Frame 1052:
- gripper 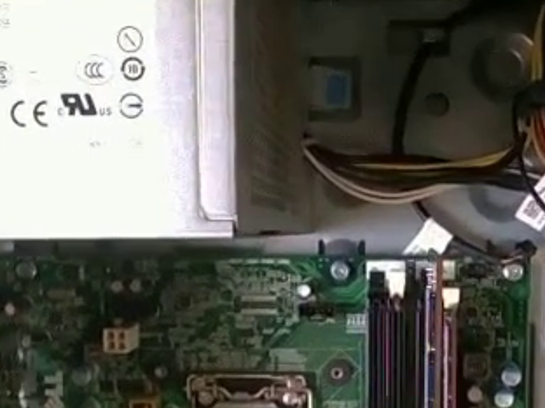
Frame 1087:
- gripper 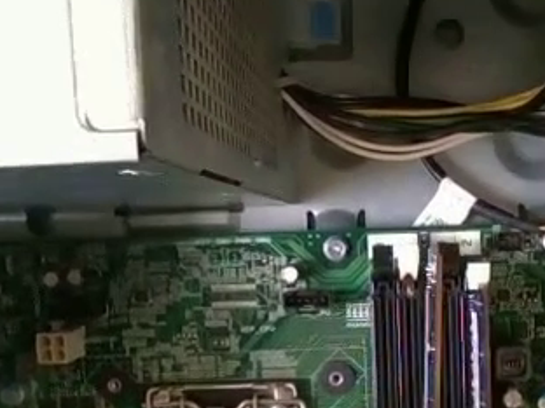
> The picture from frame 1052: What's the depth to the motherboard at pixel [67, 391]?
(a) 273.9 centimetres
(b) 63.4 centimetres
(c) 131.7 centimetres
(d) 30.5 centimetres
d
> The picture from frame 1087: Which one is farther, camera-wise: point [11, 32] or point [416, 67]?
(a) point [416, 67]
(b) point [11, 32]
a
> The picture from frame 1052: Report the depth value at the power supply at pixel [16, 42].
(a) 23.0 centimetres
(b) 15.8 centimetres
b
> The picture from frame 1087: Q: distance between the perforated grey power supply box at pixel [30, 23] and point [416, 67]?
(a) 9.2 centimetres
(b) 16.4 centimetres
b
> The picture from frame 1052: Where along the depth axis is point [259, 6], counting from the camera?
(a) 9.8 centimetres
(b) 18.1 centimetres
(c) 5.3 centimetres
b
